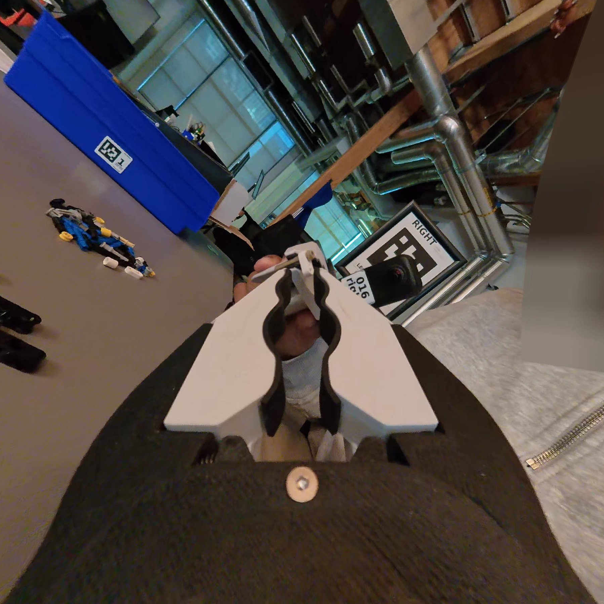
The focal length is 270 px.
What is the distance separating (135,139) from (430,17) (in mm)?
2895

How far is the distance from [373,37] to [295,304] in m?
3.297

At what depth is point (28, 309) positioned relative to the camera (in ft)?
0.480

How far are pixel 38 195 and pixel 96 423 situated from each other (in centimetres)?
21.3

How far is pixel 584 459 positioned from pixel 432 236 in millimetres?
721

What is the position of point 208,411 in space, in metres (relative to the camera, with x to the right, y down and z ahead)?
(-0.023, 0.027, 0.067)

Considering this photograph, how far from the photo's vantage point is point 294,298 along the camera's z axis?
0.652 ft

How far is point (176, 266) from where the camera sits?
0.358 metres

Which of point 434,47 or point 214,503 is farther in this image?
point 434,47

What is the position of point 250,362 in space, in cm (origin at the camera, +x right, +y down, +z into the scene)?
(-1.5, 1.8, 8.1)

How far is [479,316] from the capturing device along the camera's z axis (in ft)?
1.035

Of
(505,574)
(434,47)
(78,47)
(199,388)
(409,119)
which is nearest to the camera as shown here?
(505,574)

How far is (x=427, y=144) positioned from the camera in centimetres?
256.1

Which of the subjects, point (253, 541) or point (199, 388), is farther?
point (199, 388)

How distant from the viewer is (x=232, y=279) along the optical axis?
55.2 centimetres

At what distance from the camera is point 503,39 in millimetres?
1953

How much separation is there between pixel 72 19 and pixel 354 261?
87.86 inches

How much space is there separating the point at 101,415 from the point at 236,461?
0.389 ft

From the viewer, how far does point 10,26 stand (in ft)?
6.004

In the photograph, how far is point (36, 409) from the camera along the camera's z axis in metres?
0.117

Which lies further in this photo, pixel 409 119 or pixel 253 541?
pixel 409 119

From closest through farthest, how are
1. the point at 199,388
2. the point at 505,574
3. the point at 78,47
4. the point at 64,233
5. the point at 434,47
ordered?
the point at 505,574
the point at 199,388
the point at 64,233
the point at 78,47
the point at 434,47

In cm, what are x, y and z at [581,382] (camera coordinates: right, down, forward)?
(22.7, 6.5, 21.7)
